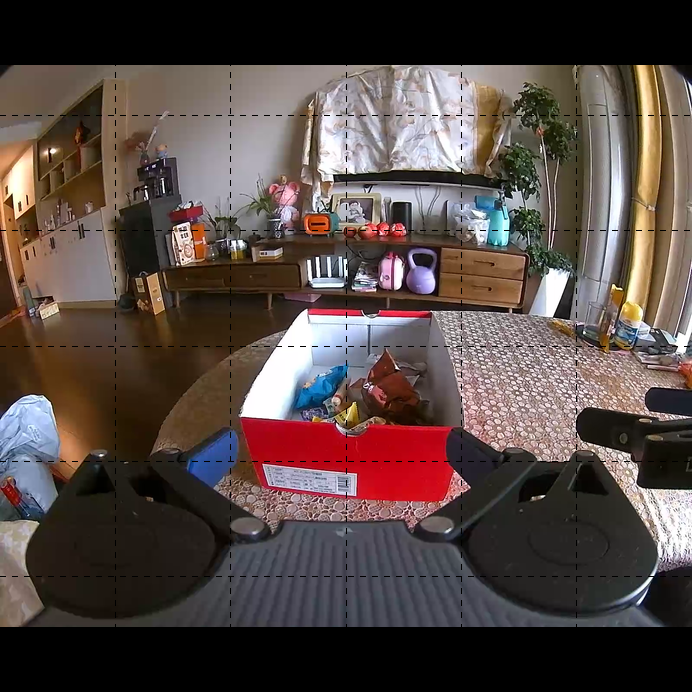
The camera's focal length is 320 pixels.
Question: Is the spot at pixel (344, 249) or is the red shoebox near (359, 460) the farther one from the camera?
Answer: spot at pixel (344, 249)

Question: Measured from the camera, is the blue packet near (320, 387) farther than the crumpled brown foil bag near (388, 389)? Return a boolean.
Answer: True

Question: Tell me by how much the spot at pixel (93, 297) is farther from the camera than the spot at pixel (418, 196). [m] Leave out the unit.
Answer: 0.67

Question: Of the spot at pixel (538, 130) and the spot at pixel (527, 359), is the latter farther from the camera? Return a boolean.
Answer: False

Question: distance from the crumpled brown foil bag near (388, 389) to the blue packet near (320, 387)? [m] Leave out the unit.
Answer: 0.11

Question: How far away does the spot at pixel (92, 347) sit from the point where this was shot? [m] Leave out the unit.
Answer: 1.85

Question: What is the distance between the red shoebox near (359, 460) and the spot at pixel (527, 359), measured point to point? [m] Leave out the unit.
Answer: 0.44

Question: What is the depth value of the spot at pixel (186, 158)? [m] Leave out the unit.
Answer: 2.00

